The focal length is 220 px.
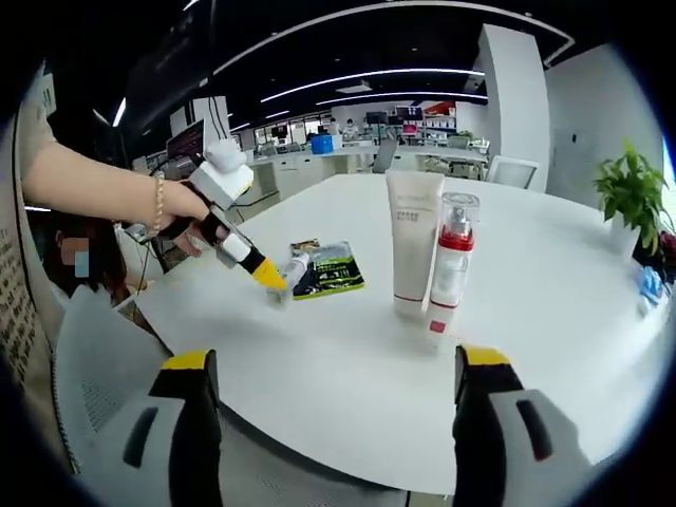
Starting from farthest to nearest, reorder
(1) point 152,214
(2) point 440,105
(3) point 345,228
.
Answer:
(2) point 440,105 → (3) point 345,228 → (1) point 152,214

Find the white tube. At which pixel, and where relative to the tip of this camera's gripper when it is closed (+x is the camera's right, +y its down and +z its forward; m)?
(412, 243), offset (0.071, -0.066, 0.100)

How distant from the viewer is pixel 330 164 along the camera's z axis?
9.059ft

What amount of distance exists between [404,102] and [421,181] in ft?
20.83

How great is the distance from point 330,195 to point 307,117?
17.669ft

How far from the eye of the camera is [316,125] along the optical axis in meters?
5.27

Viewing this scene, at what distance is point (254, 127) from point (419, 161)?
459.5 cm

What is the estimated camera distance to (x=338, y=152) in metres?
2.67

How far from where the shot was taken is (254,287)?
38.2 cm

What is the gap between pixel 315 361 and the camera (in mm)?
239

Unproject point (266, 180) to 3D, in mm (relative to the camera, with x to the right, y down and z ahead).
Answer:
(-1223, -1314, 3691)

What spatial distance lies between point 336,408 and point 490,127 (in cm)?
317.0

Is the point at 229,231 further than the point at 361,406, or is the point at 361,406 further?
the point at 229,231

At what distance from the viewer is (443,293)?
0.589ft

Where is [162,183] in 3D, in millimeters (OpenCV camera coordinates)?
(-180, -73, 171)

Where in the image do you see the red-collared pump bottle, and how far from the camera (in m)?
(452, 259), 0.180 m

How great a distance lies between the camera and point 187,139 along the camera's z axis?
52.6cm

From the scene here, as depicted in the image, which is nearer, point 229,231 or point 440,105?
point 229,231

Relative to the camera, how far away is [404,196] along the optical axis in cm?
21.3
